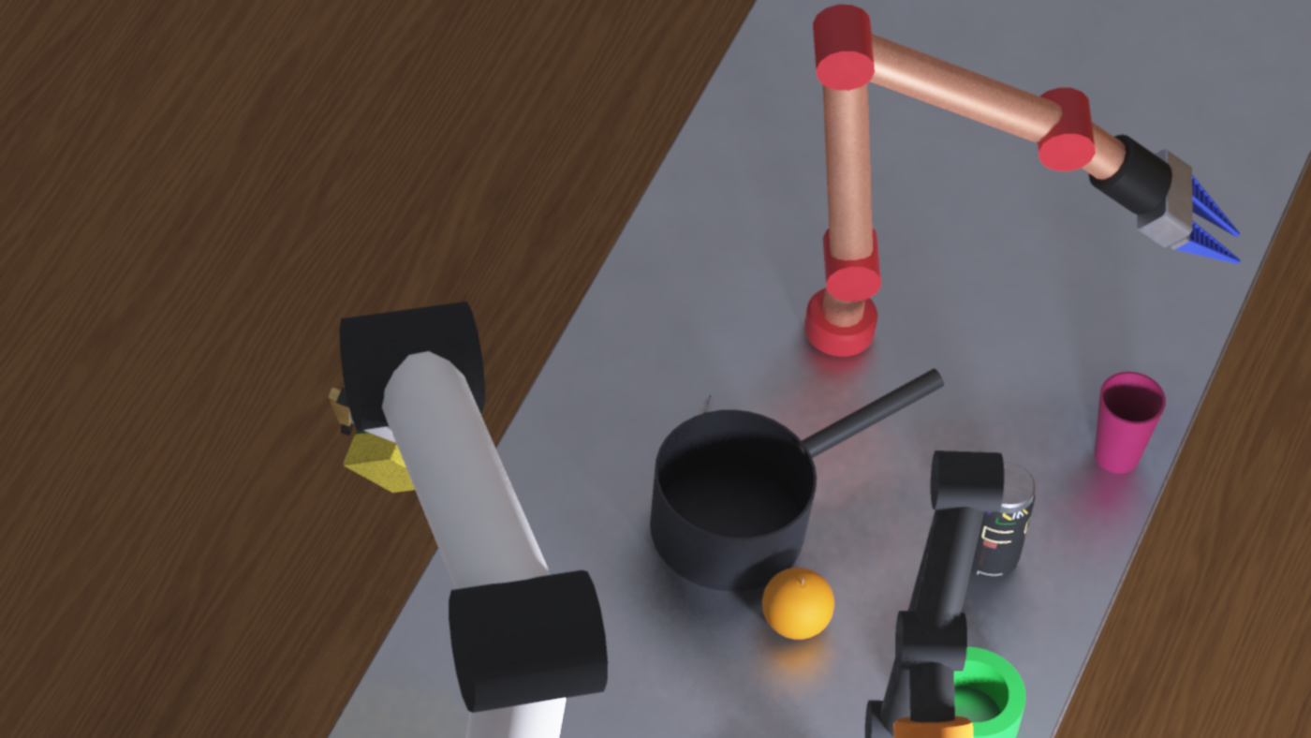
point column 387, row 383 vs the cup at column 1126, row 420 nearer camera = point column 387, row 383
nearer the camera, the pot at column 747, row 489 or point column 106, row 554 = pot at column 747, row 489
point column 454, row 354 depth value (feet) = 12.2
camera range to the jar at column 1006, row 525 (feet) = 14.1
